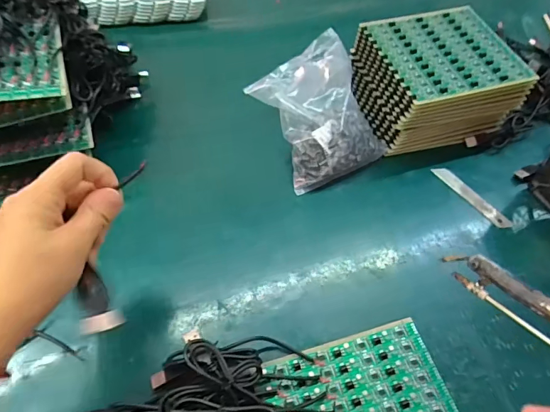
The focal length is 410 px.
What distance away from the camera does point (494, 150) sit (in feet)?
1.608

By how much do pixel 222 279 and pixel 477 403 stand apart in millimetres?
244

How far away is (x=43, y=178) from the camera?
26.0 centimetres

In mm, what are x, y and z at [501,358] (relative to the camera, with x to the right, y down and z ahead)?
(200, 134, 361)

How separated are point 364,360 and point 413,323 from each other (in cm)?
5.8

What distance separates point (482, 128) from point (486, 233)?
145 millimetres

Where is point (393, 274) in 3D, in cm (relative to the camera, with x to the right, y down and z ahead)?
(11.6, 6.7, 40.0)

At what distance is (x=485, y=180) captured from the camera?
0.475 meters

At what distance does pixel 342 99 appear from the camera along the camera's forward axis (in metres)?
0.443

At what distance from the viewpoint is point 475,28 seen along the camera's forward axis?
19.41 inches

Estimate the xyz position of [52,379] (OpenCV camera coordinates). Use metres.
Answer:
(-0.183, 0.143, 0.337)

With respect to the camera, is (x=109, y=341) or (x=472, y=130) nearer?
(x=109, y=341)

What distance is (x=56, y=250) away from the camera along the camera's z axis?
9.99 inches

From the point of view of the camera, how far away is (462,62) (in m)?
0.455

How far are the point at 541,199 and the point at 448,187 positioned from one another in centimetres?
10.0

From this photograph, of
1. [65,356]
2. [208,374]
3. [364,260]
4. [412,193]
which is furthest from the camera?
[412,193]

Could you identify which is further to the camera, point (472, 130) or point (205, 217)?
point (472, 130)

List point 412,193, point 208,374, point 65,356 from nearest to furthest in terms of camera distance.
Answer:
point 208,374 < point 65,356 < point 412,193

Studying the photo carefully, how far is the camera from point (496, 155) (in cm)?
49.1

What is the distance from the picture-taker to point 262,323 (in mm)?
372

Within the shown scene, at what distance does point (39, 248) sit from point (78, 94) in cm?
25.5

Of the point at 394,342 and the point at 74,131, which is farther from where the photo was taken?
the point at 74,131

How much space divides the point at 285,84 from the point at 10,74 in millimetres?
274
